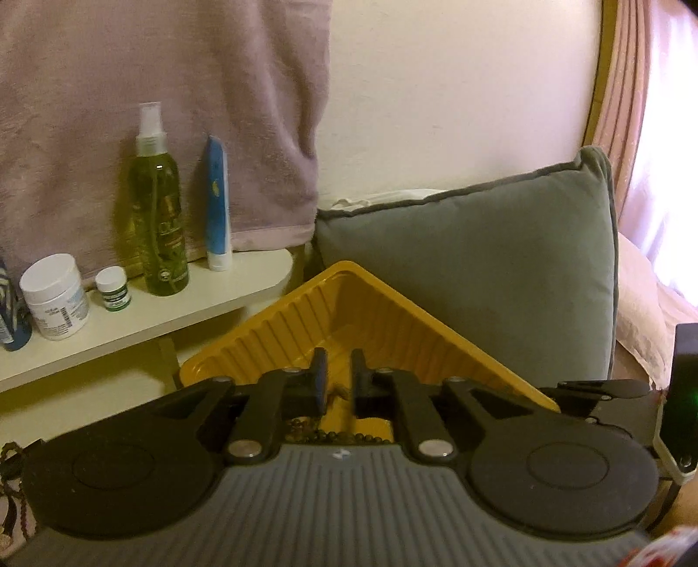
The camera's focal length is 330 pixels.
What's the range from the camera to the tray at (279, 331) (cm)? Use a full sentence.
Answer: In camera coordinates, the tray at (279, 331) has a depth of 31.6 centimeters.
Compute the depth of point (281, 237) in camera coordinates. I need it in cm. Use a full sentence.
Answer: The range from the camera to point (281, 237) is 38.4 centimeters.
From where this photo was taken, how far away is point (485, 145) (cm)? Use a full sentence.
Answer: The z-distance from the camera to point (485, 145) is 67.7 centimeters.
